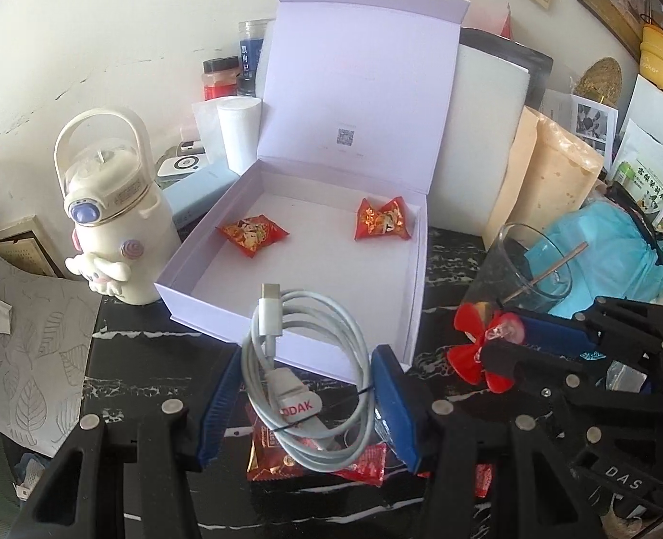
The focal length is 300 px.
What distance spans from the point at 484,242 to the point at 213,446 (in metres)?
0.403

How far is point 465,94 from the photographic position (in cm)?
27.4

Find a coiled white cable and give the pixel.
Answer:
[309, 345]

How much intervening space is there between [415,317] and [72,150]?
697 millimetres

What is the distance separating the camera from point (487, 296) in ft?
0.770

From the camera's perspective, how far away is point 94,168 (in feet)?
0.536

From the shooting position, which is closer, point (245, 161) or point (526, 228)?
point (526, 228)

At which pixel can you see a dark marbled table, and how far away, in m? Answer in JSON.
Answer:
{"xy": [150, 360], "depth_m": 0.231}

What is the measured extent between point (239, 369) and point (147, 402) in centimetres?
17.9

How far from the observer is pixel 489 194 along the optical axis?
13.58 inches

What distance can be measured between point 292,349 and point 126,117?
0.227 meters

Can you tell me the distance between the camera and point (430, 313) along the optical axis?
0.975ft

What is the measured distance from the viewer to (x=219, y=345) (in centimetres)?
25.1

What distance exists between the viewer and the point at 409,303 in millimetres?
279

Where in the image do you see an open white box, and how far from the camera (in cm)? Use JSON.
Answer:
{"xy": [203, 268], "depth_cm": 29.3}

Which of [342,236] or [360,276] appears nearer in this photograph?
[360,276]

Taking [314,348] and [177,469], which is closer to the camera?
[177,469]

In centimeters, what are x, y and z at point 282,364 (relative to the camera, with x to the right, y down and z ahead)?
(-4.2, 8.4, 24.8)

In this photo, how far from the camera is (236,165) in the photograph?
1.214 feet

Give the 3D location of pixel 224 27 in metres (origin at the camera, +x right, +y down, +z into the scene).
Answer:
(-0.166, -0.401, 0.341)
